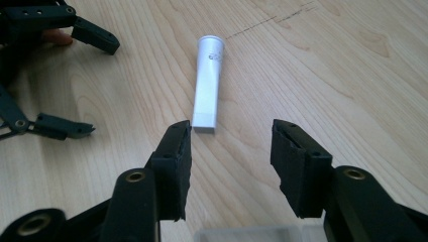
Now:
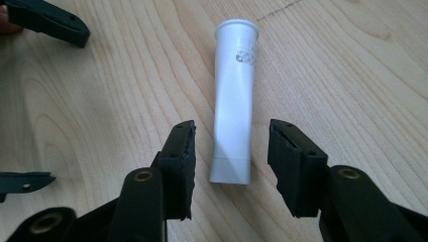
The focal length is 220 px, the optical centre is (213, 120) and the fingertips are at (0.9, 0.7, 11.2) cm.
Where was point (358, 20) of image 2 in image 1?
[290, 38]
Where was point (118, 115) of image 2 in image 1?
[133, 95]
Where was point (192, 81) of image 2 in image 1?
[182, 74]
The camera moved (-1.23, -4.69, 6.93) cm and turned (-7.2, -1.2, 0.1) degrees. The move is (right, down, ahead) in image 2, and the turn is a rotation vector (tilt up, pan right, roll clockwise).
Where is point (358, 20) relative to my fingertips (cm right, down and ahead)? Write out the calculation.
Same point in image 1: (290, 38)
Lens distortion: small
With the camera's turn undone = (290, 38) rotated by (7.2, 1.2, -0.1) degrees = (300, 4)
Disparity in x = 300 − 358 = -58 px
Pixels from centre = 300 − 213 = 87 px
Depth = (focal length × move right − pixels from centre × move ahead) ÷ disparity = (220 × (-1.23) − 87 × 6.93) ÷ (-58) = (-270.6 − 602.91) ÷ (-58) = -873.51 ÷ (-58) = 15.1 cm
Right of the camera ≈ 10.1 cm
Down from the camera ≈ -7.0 cm
From the fingertips = (right, down, depth) − fingertips = (10.1, -7.0, 15.1) − (0.9, 0.7, 11.2) = (9.2, -7.7, 3.9) cm
Between the fingers? no
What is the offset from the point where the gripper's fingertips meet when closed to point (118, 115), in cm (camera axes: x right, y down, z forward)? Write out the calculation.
Same point in image 1: (133, 95)
Lens distortion: small
With the camera's turn undone = (133, 95) rotated by (7.2, 1.2, -0.1) degrees = (136, 67)
Disparity in y = 67 − 115 = -48 px
Pixels from centre = 67 − 120 = -53 px
Depth = (focal length × move down − pixels from centre × move ahead) ÷ disparity = (220 × (-4.69) − (-53) × 6.93) ÷ (-48) = (-1031.8 − (-367.29)) ÷ (-48) = -664.51 ÷ (-48) = 13.8 cm
Right of the camera = (x − centre x) × depth ÷ focal length = (118 − 213) × 13.8 ÷ 220 = -6.0 cm
Down from the camera = (y − centre y) × depth ÷ focal length = (115 − 120) × 13.8 ÷ 220 = -0.3 cm
From the fingertips = (right, down, depth) − fingertips = (-6.0, -0.3, 13.8) − (0.9, 0.7, 11.2) = (-6.9, -1.0, 2.6) cm
Between the fingers? no
